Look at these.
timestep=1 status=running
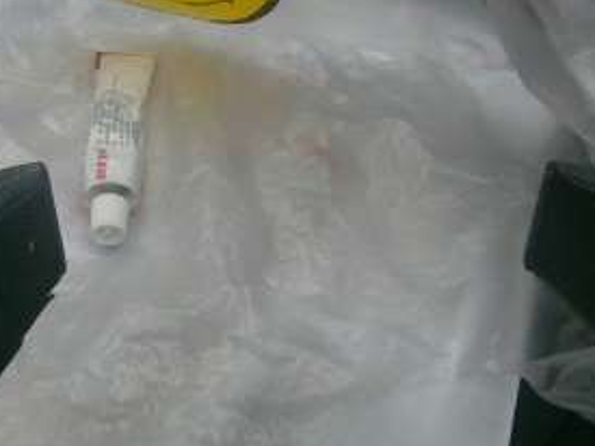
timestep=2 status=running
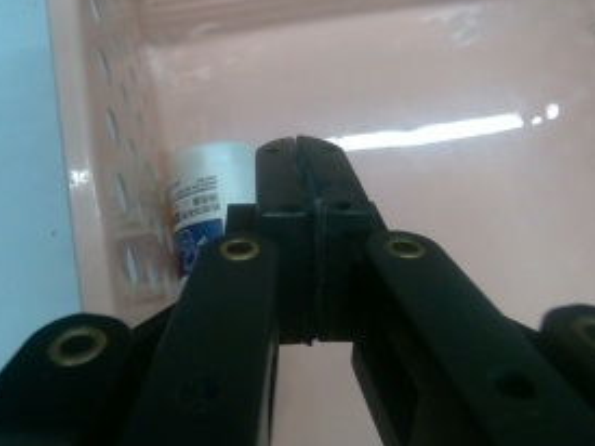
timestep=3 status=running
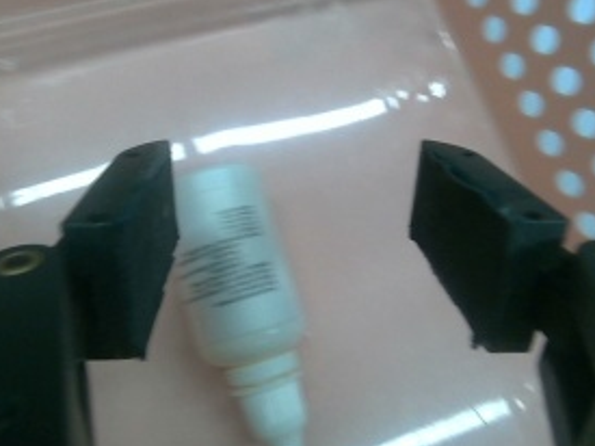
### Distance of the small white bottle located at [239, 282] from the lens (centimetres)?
13.5

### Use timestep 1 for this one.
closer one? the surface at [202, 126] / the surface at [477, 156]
surface at [202, 126]

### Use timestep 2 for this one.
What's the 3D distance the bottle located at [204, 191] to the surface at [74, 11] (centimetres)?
6.0

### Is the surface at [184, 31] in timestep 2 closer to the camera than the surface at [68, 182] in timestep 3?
No.

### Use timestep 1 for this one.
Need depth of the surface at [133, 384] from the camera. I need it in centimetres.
15.6

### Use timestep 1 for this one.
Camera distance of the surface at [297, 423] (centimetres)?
16.2

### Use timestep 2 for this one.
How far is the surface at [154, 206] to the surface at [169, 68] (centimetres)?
7.3

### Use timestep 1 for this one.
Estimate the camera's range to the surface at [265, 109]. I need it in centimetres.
23.9

